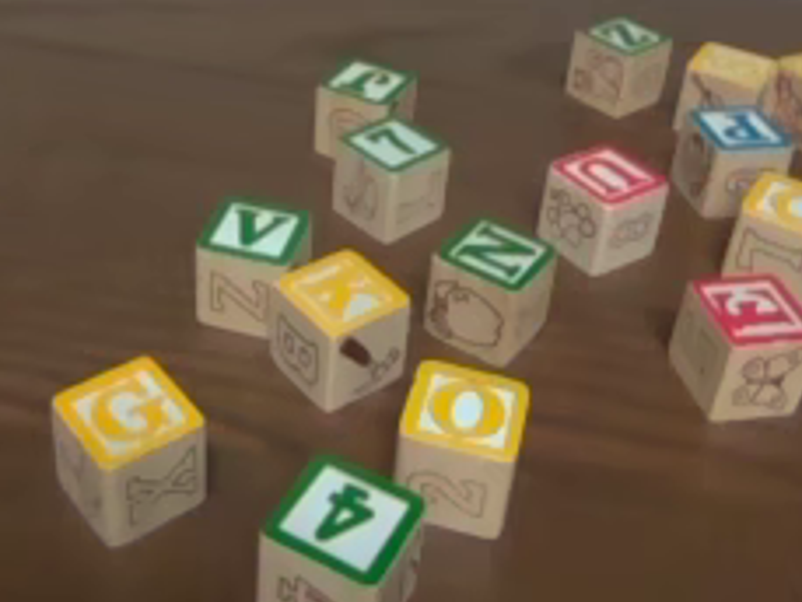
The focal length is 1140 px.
Which is horizontally closer to the image's left edge, the wooden block at (467, 407) or the cube at (747, 334)?
A. the wooden block
B. the cube
A
Is pulling the wooden block at (467, 407) to the left in the photo a way to move it away from the cube at (747, 334)?
A. no
B. yes
B
